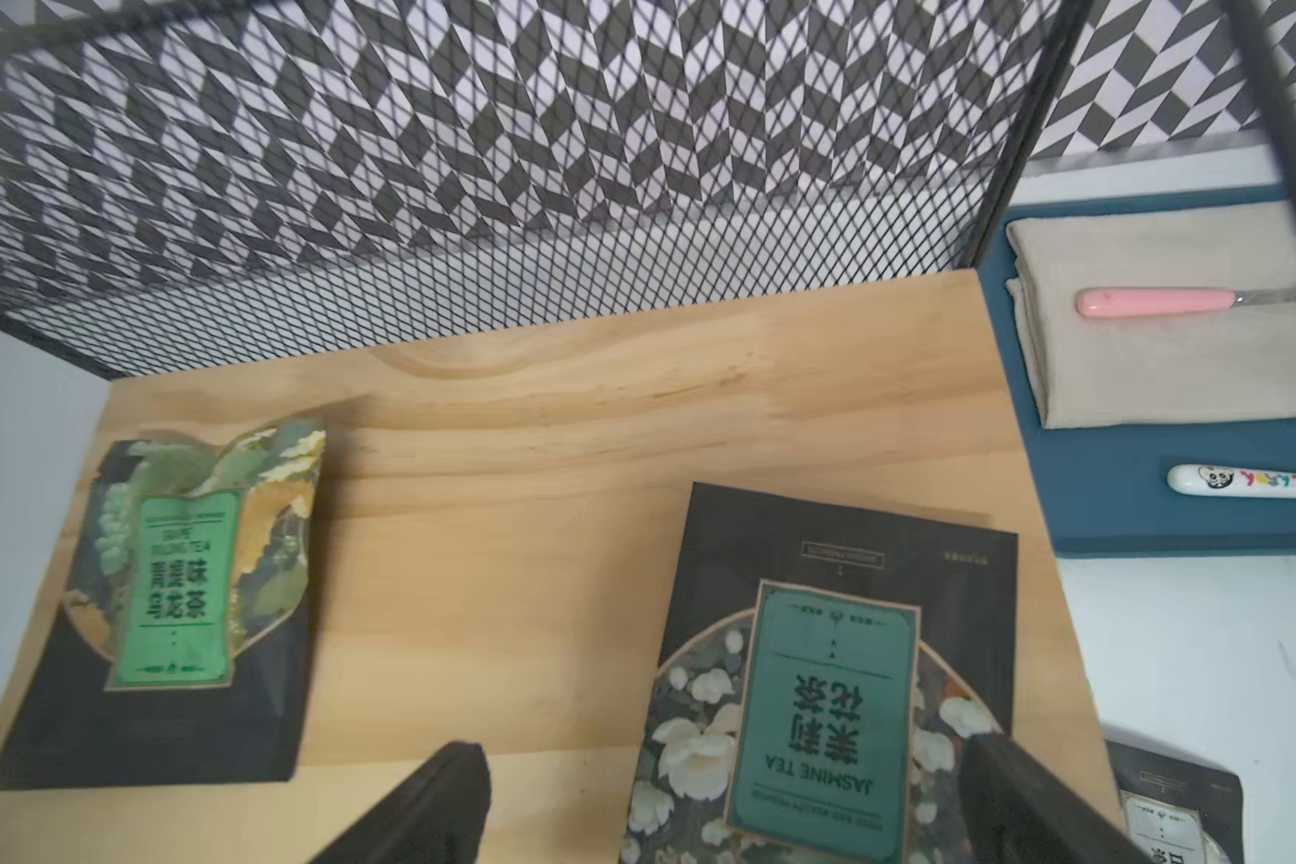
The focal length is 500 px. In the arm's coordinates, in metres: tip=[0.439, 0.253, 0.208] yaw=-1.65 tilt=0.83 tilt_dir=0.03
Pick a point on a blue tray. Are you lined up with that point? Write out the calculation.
Blue tray: pixel (1111, 503)
Where the gripper would land, going straight down: (711, 736)
Offset right in the picture ~ 0.228 m
Offset up in the picture ~ 0.102 m
Picture right, in the arm's axes = (cos(yaw), sin(yaw)) = (cos(-1.65), sin(-1.65)) = (-0.079, -0.997)
Picture up, in the arm's axes = (-sin(yaw), cos(yaw)) = (0.997, -0.079)
Move = offset right * picture right + offset up * picture up = 0.228 * (-0.079, -0.997) + 0.102 * (0.997, -0.079) = (0.084, -0.235) m
New position = tip + move = (0.439, 0.253) + (0.084, -0.235) = (0.523, 0.018) m
Distance to move = sqrt(0.084**2 + (-0.235)**2) = 0.250 m
Lined up (within 0.02 m)? 0.250 >= 0.02, so no
